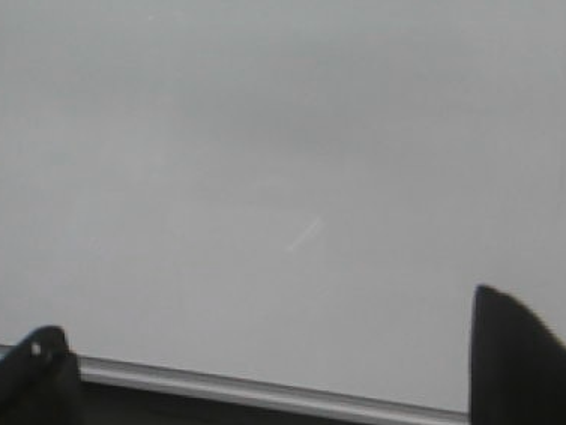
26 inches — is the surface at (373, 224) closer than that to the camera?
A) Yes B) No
A)
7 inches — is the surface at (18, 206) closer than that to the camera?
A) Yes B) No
B)
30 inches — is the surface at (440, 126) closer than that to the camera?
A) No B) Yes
B)
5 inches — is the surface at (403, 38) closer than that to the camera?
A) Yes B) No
B)
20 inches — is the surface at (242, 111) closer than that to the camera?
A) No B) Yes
B)
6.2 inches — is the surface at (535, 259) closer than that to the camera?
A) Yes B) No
B)
